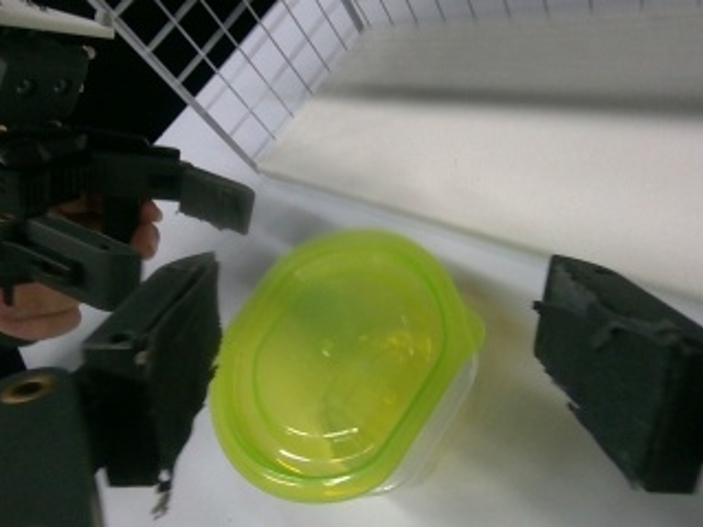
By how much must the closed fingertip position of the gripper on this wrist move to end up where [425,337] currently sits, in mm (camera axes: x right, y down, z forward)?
(20, 18, 47)

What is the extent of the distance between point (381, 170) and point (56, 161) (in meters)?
0.172

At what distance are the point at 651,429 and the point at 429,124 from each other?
0.246 metres

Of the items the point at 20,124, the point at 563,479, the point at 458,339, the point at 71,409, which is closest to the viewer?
the point at 71,409

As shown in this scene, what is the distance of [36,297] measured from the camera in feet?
0.783

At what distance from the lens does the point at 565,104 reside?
0.246 m

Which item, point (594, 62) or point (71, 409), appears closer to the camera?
point (71, 409)

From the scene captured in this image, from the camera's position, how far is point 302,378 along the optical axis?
178 millimetres

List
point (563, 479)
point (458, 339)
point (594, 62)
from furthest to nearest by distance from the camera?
point (594, 62)
point (563, 479)
point (458, 339)

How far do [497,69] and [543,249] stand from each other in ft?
0.438

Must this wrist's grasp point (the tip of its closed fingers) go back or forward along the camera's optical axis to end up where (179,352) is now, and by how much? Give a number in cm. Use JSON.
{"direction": "back", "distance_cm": 3.3}

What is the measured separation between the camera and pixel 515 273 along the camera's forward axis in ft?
0.734

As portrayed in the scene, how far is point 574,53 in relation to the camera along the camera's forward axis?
26.2 cm

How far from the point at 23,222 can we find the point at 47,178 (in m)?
0.052

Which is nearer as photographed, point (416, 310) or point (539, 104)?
point (416, 310)

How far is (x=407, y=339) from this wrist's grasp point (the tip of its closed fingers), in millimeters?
57

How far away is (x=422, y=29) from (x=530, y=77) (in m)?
0.118

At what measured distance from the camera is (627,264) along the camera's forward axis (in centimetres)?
18.7

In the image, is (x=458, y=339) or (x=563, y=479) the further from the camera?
(x=563, y=479)

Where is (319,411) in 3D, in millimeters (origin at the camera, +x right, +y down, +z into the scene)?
(-11, 51, 165)

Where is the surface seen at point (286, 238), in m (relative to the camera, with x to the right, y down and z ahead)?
(-0.044, -0.017, 0.321)

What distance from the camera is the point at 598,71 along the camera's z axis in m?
0.247

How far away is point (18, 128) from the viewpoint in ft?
0.696

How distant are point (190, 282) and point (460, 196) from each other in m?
0.185

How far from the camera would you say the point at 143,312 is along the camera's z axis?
3.01 inches

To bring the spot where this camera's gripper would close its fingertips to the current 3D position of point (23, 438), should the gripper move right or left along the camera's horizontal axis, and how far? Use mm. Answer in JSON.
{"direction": "left", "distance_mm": 44}

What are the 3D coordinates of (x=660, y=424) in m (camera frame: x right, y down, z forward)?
(0.043, 0.022, 0.067)
